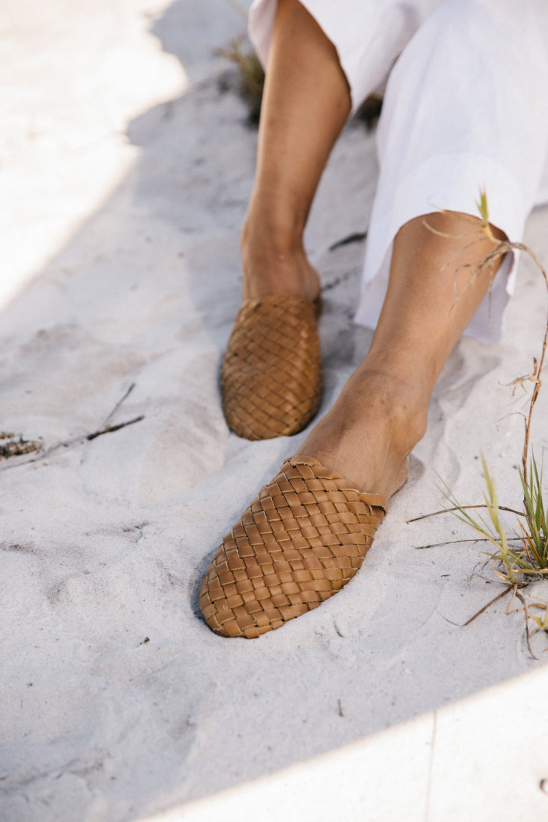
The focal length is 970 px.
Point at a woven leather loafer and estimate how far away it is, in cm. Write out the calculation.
Position in the image: (288, 550)
Endpoints: (211, 627), (351, 488)
Size in pixels = √((351 − 211)² + (627 − 488)²) = 197 px
True size ≈ 14.4 cm
Depth = focal length × true size ÷ size in pixels = 970 × 14.4 ÷ 197 = 70.9 cm
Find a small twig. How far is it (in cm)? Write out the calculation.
Position in the image: (464, 509)
Endpoints: (407, 520), (522, 511)
Size in pixels = √((522 − 407)² + (520 − 511)²) = 115 px
True size ≈ 8.5 cm
Depth = focal length × true size ÷ size in pixels = 970 × 8.5 ÷ 115 = 71.7 cm
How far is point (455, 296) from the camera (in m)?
0.77
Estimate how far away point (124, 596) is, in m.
0.71
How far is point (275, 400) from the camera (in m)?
0.87
